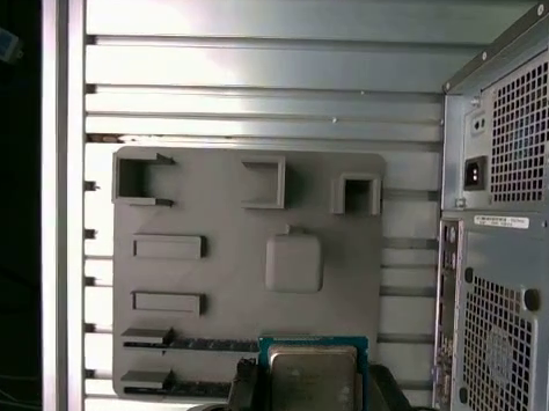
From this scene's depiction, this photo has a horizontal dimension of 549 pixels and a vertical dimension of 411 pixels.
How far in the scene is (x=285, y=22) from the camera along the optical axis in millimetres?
380

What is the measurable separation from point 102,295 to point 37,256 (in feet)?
3.260

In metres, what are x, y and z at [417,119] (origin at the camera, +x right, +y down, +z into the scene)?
(0.116, -0.069, 0.372)

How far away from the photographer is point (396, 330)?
14.57 inches

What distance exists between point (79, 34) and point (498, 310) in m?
0.375

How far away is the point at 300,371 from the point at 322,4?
0.316m

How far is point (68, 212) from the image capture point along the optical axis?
0.388 meters

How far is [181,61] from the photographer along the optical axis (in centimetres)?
38.5

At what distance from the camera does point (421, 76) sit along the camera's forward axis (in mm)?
372

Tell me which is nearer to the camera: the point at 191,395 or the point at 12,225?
the point at 191,395

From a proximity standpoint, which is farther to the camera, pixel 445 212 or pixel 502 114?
pixel 445 212

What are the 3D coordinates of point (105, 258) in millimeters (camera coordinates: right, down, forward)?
(-141, 45, 388)

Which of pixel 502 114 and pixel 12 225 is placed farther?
pixel 12 225

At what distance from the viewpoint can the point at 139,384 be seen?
1.155ft

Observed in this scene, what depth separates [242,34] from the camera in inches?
15.03

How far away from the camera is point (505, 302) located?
0.796ft

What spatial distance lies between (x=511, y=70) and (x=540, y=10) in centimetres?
6.2
